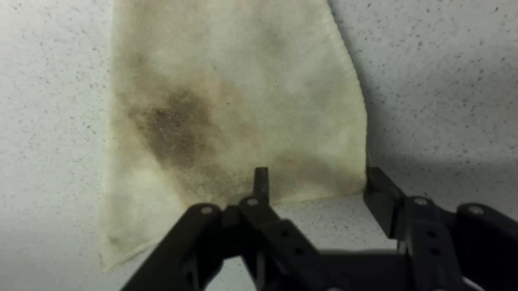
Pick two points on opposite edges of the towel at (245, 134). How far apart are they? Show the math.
True size ≈ 19.0 cm
Edge pixels: (107, 134), (366, 134)
Size in pixels = 366 - 107 = 259 px
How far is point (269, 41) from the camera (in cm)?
18.0
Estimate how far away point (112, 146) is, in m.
0.233
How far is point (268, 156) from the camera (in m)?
0.210
